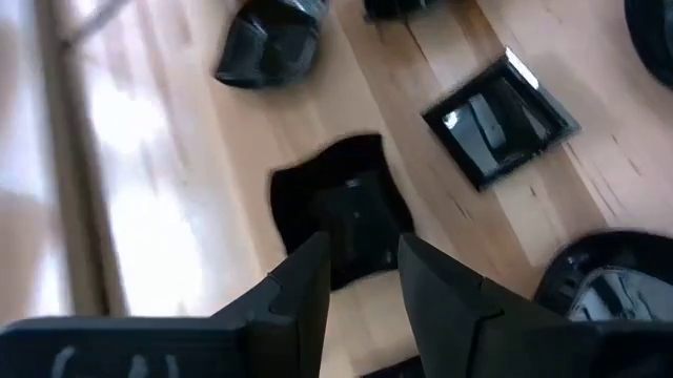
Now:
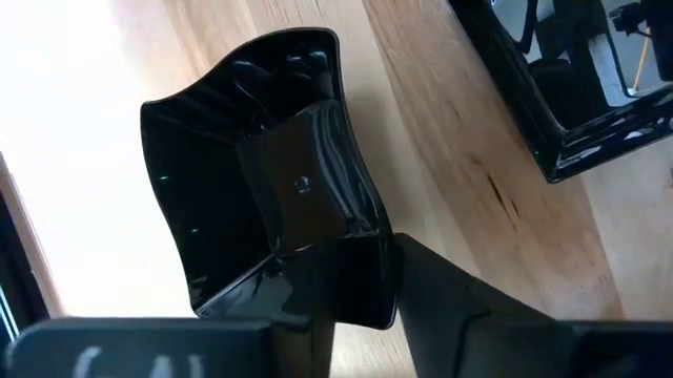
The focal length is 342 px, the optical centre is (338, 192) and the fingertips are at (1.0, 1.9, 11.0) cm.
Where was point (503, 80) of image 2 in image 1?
[455, 155]
